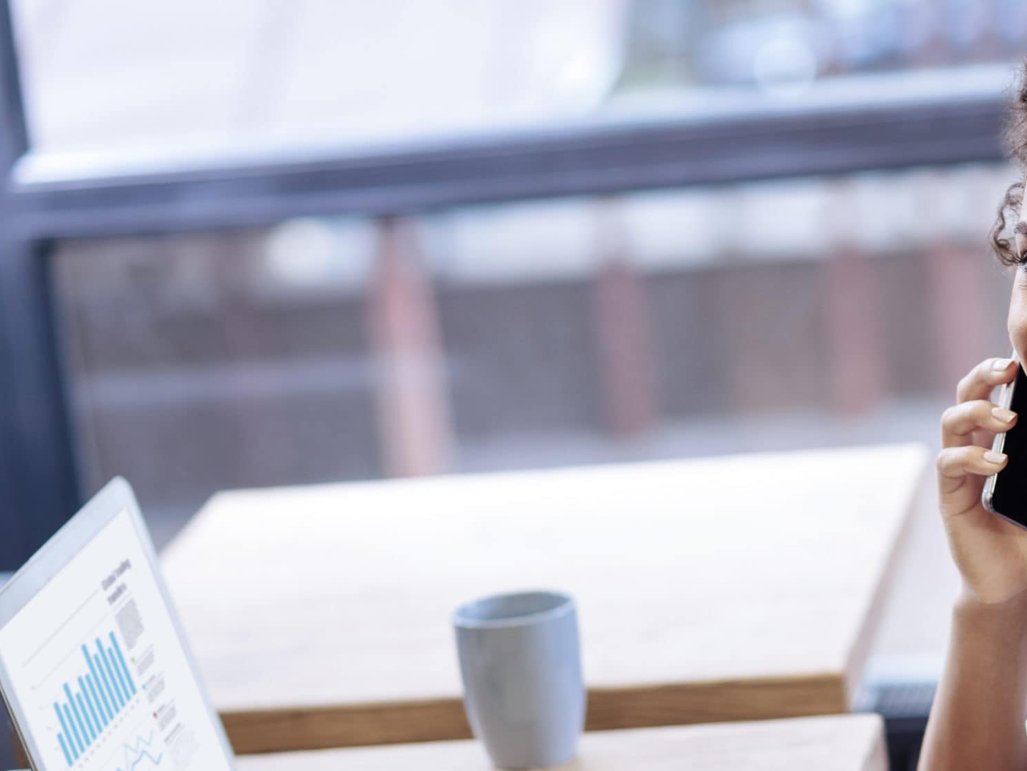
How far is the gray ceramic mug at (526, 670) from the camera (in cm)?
242.3
